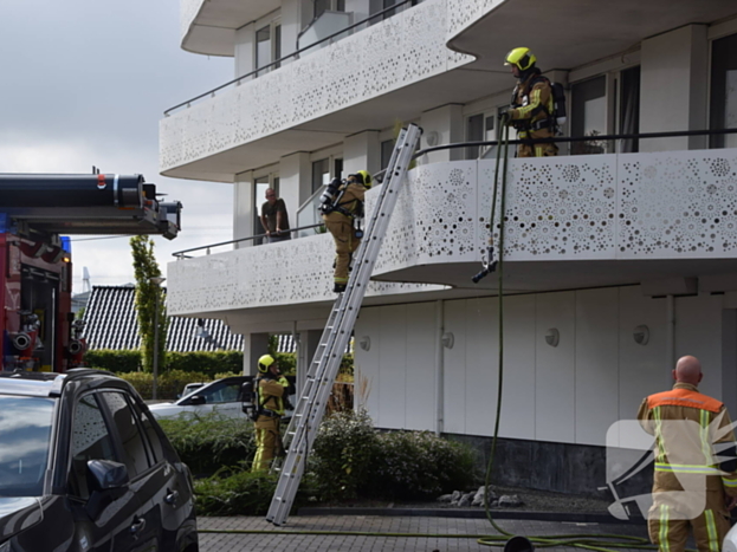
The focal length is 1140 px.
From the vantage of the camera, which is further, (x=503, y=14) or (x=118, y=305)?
(x=118, y=305)

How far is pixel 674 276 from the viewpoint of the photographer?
45.6 ft

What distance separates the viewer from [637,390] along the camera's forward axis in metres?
15.1

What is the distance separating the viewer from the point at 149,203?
11.7 metres

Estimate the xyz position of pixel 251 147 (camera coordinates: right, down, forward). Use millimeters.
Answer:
(-2489, -2741, 24223)

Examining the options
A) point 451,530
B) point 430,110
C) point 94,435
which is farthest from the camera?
point 430,110

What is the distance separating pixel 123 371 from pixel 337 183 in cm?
3597

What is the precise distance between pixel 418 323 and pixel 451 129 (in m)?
3.48

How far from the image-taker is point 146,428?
662cm

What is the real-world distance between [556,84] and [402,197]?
2244 mm

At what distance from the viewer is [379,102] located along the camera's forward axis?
19.6 metres

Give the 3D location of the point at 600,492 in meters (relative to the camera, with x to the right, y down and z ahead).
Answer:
(3.14, 2.93, 15.40)

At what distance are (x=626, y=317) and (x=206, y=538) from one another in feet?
21.3

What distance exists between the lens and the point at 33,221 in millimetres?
11073

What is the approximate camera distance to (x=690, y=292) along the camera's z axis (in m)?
14.1

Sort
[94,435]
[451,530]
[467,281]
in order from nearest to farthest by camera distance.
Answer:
[94,435] → [451,530] → [467,281]

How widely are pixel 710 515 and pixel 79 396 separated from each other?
488 centimetres

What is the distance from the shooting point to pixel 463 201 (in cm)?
1274

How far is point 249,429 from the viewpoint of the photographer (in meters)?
17.7

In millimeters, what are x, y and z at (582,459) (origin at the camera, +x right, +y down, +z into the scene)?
(3002, 2571, 15938)

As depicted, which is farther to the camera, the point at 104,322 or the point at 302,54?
the point at 104,322

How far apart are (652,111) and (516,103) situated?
2.43 m

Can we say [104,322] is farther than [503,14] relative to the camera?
Yes
